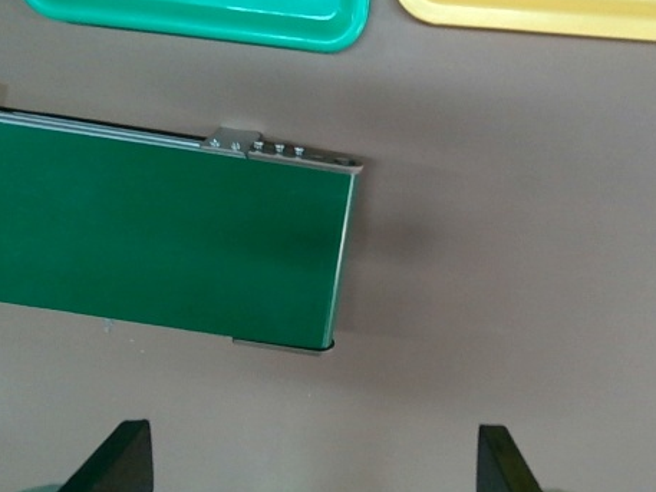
distance from camera to the spot at pixel <266, 152> (millimeters) = 393
distance from camera to the spot at pixel <517, 42> (millimeters) = 407
d(the spot at pixel <411, 459>, the spot at pixel <517, 42>) (millimeters) = 417
the spot at pixel <98, 346> distance to camera (millimeters) = 551
